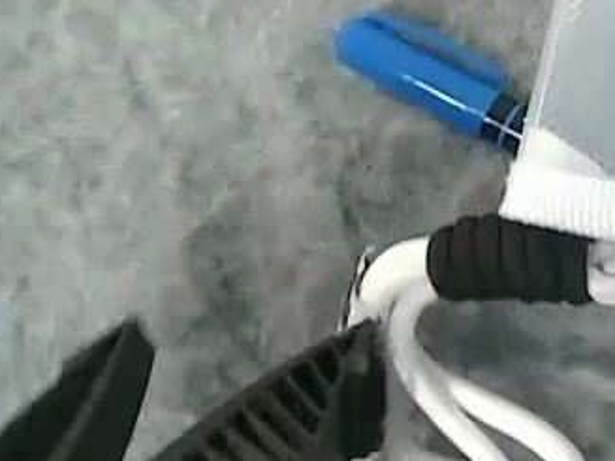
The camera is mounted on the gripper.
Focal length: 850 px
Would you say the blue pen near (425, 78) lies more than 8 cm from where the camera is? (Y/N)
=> Y
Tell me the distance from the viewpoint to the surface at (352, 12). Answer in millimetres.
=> The surface at (352, 12) appears at a camera distance of 203 mm.
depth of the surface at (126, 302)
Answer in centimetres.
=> The surface at (126, 302) has a depth from the camera of 23.2 cm.
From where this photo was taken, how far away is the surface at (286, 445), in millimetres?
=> From the lens, the surface at (286, 445) is about 108 mm away.
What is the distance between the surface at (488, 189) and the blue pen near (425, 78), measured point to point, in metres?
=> The segment joining the surface at (488, 189) and the blue pen near (425, 78) has a length of 0.029 m.
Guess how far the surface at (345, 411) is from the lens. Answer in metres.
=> The surface at (345, 411) lies at roughly 0.120 m from the camera.
